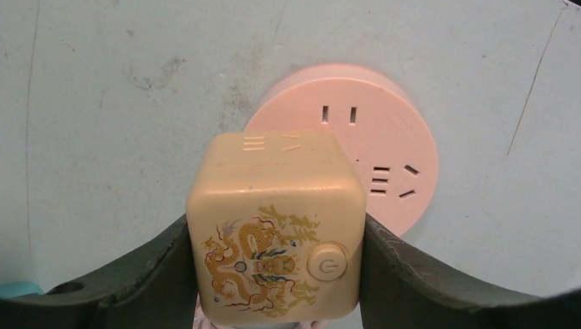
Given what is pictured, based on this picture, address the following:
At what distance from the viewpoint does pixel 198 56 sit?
0.626 ft

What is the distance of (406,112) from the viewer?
6.68 inches

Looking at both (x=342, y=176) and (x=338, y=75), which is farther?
(x=338, y=75)

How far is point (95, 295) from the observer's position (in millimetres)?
66

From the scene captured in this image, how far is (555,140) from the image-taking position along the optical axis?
7.68 inches

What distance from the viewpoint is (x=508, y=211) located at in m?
0.216

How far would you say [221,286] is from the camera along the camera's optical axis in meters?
0.115

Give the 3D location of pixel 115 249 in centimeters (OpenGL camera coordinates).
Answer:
(-12.4, -6.1, -25.7)

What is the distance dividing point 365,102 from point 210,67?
0.273 feet

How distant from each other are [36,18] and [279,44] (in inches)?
5.02

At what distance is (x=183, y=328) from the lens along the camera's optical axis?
10.3 centimetres

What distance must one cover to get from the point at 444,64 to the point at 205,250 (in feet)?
0.479

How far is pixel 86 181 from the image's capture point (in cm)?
23.2

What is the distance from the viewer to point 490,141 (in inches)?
7.81

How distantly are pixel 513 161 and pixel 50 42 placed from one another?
0.258 metres

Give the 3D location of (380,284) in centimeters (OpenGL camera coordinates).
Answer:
(2.4, -3.2, -9.7)

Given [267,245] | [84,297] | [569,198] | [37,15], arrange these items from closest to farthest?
[84,297], [267,245], [37,15], [569,198]

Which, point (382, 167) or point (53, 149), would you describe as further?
point (53, 149)

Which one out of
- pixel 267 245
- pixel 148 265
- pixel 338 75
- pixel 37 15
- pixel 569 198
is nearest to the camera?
pixel 148 265

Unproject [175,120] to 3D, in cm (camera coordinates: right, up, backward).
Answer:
(-6.6, 2.5, -20.8)

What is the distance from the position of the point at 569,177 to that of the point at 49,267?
0.352 meters

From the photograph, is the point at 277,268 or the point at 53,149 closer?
the point at 277,268

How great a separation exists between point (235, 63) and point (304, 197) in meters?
0.108
